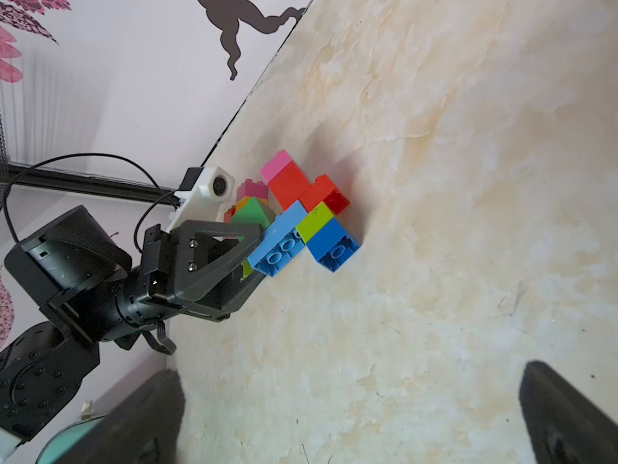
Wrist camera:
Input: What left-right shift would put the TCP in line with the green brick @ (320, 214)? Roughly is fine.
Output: Looks like 3 cm to the left.
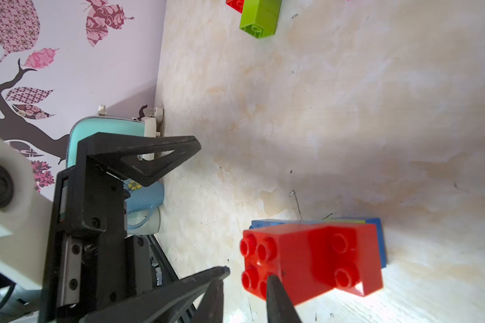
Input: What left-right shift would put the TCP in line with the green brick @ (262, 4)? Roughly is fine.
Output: Looks like 2 cm to the right.
